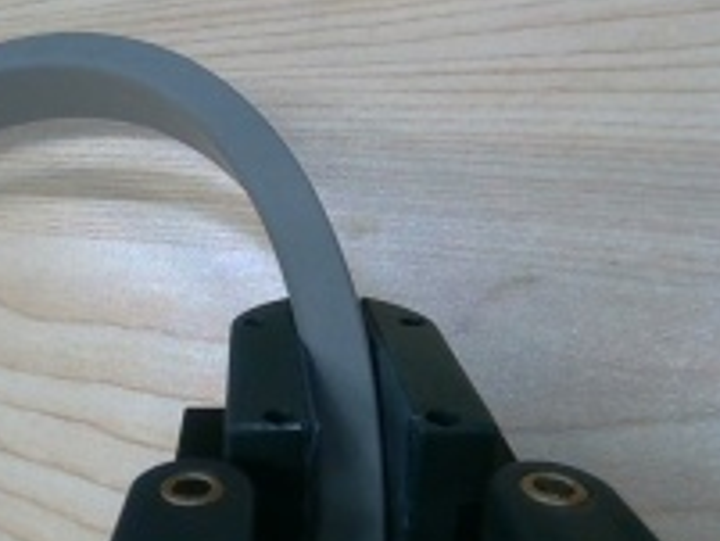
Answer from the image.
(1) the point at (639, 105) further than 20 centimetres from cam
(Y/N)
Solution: N
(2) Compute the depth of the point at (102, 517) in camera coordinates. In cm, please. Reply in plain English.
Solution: The point at (102, 517) appears at a camera distance of 13.3 centimetres.
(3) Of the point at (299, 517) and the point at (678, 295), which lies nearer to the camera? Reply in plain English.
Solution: Out of the point at (299, 517) and the point at (678, 295), closest to the camera is the point at (299, 517).
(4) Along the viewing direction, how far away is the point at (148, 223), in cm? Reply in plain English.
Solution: The point at (148, 223) sits 16.0 centimetres from the camera.
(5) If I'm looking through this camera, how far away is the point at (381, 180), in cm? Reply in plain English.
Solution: From the viewpoint of this photo, the point at (381, 180) is 14.8 centimetres away.
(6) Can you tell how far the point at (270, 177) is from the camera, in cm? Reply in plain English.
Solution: The depth at the point at (270, 177) is 10.9 centimetres.
